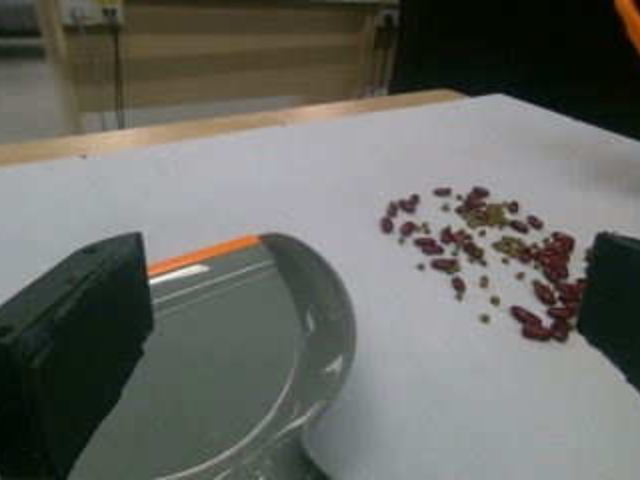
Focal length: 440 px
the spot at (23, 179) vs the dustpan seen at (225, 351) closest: dustpan seen at (225, 351)
